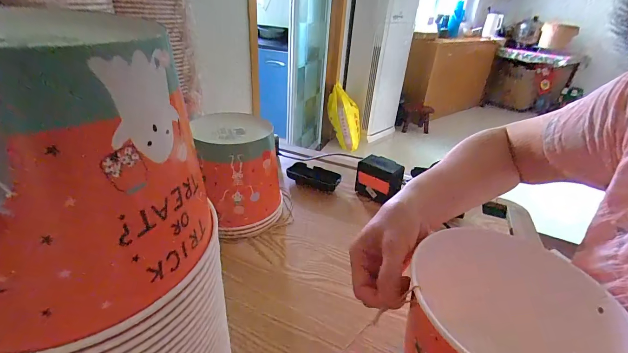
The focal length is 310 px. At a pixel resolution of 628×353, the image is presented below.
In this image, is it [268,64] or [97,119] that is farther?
[268,64]

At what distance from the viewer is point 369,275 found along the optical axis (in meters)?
0.290

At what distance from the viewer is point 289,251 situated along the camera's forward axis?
1.543ft

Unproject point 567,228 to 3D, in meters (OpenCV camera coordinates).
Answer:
(0.569, 0.117, 0.695)

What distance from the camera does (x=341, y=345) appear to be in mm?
345

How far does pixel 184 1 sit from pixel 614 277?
759 mm

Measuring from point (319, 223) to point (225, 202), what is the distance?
0.553 ft

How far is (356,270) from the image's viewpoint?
29.8 centimetres

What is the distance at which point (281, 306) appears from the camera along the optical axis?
1.268 feet

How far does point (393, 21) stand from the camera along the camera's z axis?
2.534 metres

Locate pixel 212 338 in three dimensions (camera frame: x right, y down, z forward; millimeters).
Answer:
(-100, 159, 304)

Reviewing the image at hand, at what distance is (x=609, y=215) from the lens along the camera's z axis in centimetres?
26.9

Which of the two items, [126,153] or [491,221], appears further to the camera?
[491,221]

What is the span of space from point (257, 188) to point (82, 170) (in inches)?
13.40

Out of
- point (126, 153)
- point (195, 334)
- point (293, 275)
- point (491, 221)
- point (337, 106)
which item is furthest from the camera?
point (337, 106)

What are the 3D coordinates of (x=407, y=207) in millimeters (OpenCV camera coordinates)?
(95, 31, 315)

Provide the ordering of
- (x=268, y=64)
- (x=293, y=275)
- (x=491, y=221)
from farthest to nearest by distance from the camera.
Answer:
(x=268, y=64) → (x=491, y=221) → (x=293, y=275)

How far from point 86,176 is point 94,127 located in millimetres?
21

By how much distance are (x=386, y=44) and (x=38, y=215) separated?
8.994ft

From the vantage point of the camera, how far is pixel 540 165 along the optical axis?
1.253ft

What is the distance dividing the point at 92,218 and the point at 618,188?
0.372 metres

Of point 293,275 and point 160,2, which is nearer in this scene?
point 293,275

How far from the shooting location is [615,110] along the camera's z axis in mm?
261
